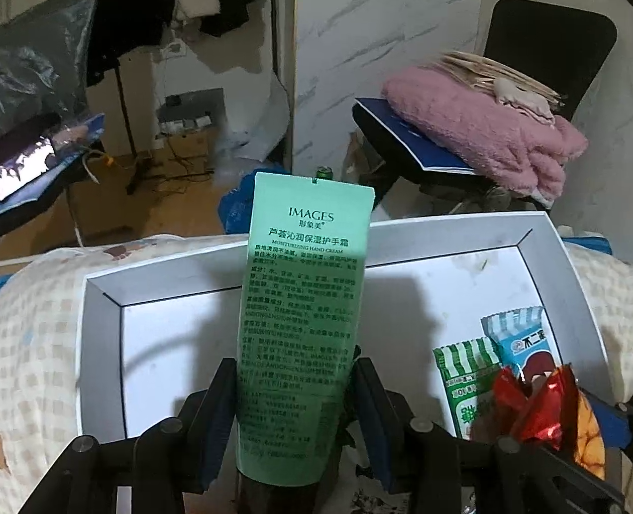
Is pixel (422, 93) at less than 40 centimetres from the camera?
No
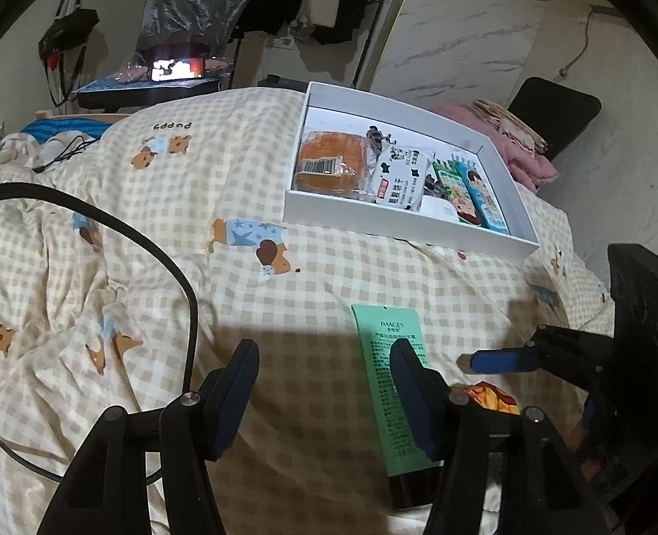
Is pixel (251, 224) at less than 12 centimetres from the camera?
No
